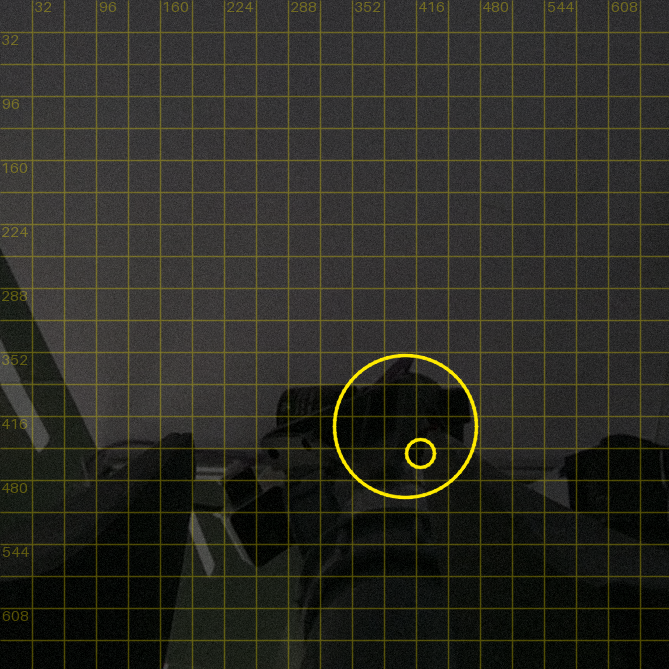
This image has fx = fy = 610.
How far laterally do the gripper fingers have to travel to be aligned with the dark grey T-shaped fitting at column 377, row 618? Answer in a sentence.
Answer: The sideways correction needed to align the end effector with the dark grey T-shaped fitting at column 377, row 618 is 0.9 inches right.
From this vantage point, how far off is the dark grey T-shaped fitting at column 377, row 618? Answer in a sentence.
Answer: From the lens, the dark grey T-shaped fitting at column 377, row 618 is about 7.9 inches away.
